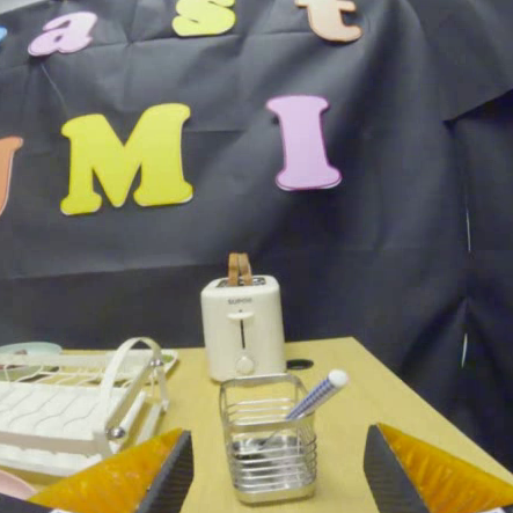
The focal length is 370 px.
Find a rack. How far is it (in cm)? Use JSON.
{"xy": [27, 412], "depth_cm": 38.3}
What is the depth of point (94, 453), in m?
0.25
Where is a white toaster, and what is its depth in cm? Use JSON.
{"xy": [239, 310], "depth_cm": 54.0}
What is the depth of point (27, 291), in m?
0.80
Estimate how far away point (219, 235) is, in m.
0.85
